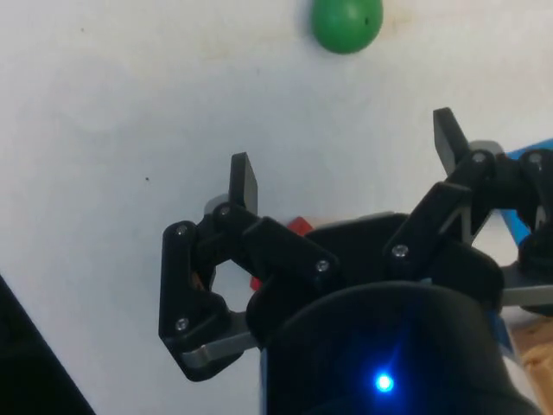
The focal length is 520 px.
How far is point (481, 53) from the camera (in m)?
0.336
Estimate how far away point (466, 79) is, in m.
0.346
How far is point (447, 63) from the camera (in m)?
0.341
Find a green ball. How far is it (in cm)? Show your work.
Pixel: (346, 22)
Edge pixels: (310, 27), (381, 27)
Size in the image = 381 − 310 = 71 px
Physical size ≈ 4.0 cm
Distance from the camera = focal length × physical size / size in the image = 520 × 4.0 / 71 = 29.3 cm
